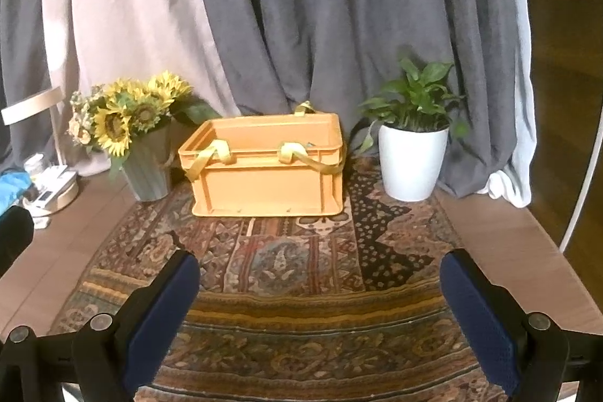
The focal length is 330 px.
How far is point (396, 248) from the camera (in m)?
0.515
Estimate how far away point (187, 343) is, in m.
0.351
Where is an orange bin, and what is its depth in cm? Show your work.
Location: (262, 164)
Opposite edges: (185, 170), (343, 163)
Span in the image = sqrt((343 - 185)^2 + (170 - 163)^2) = 158 px
Physical span ≈ 28.0 cm
Depth = focal length * physical span / span in the image = 330 * 28.0 / 158 = 58.5 cm
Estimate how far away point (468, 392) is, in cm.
27.0
